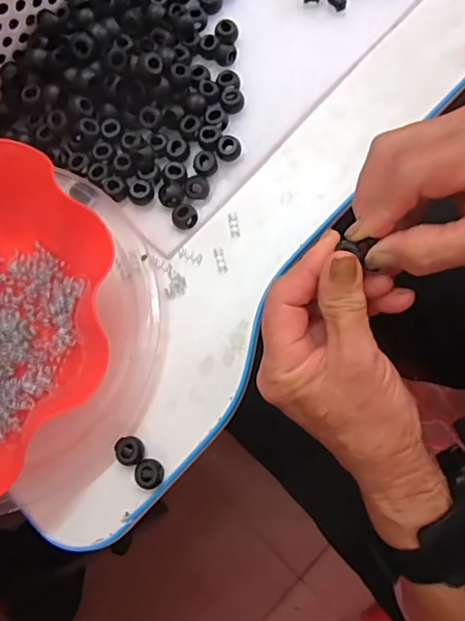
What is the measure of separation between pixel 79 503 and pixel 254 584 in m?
0.703

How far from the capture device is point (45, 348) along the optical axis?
1.163 feet

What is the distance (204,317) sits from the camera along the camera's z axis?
357 millimetres

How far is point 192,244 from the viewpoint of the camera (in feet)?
1.202

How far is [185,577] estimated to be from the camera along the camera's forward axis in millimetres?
932

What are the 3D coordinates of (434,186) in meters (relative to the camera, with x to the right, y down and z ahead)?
(0.093, -0.057, 0.238)

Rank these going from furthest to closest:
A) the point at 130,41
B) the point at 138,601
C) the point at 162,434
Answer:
the point at 138,601 > the point at 130,41 > the point at 162,434

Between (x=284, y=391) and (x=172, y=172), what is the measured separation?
0.184 m

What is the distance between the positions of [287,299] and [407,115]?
7.80 inches

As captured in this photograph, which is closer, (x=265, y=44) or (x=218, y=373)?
(x=218, y=373)

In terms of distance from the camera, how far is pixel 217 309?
0.357 meters

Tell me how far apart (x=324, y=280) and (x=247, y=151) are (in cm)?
15.1

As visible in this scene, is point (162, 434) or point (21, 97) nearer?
point (162, 434)

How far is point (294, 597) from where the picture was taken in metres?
0.911

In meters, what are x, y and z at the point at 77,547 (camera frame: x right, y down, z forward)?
(-0.096, 0.147, 0.331)

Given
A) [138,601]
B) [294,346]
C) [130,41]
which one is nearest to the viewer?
[294,346]

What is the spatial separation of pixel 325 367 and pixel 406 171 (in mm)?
103

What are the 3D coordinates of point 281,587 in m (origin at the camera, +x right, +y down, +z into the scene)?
(0.085, 0.479, 0.919)

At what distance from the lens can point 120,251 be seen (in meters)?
0.369

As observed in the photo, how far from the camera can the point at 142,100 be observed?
0.378 meters

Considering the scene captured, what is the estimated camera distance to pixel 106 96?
0.371m

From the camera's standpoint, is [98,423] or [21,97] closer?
[98,423]

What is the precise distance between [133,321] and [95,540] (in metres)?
0.140
